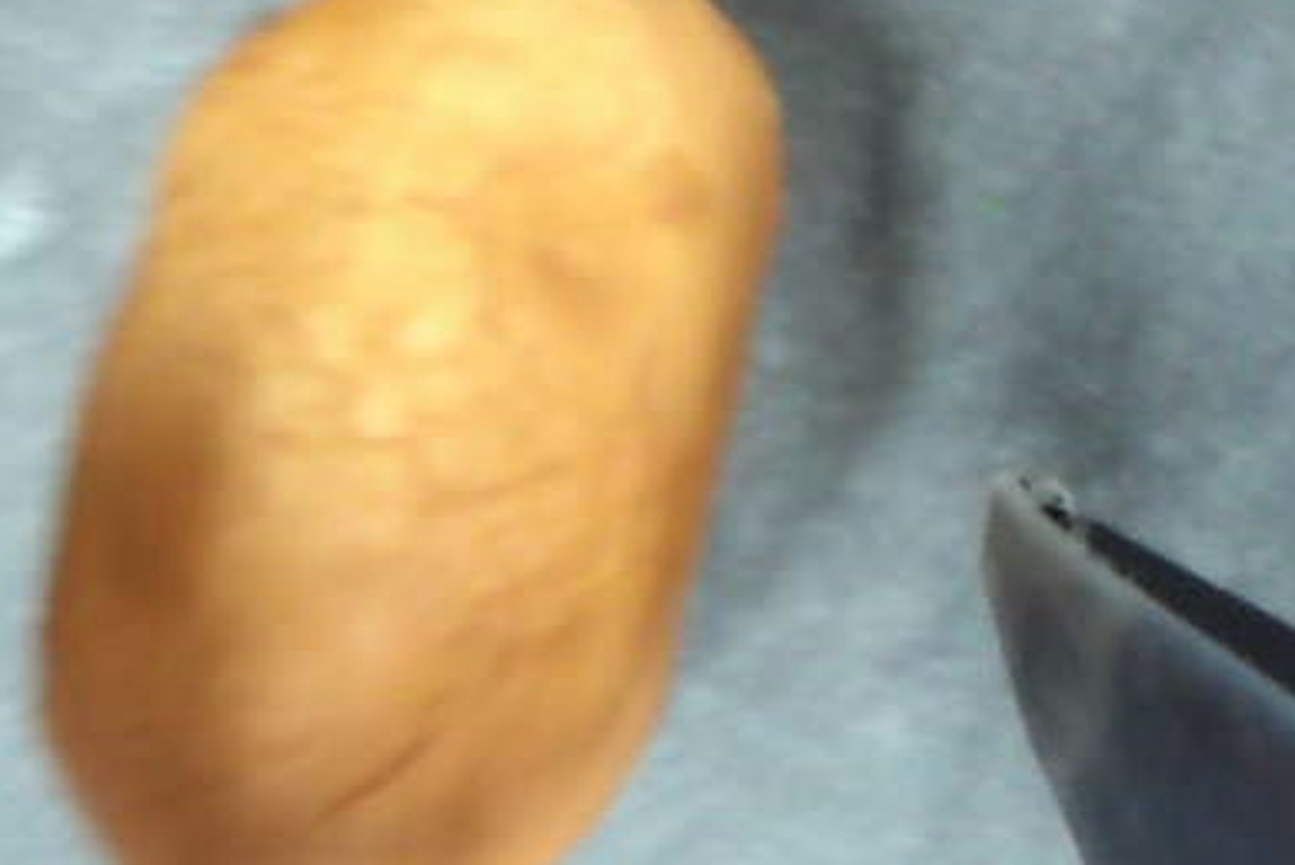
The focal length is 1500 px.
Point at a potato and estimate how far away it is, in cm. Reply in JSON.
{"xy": [422, 405], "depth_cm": 11.1}
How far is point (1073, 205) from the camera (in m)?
0.155
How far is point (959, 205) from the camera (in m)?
0.156
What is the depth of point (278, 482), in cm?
11.2
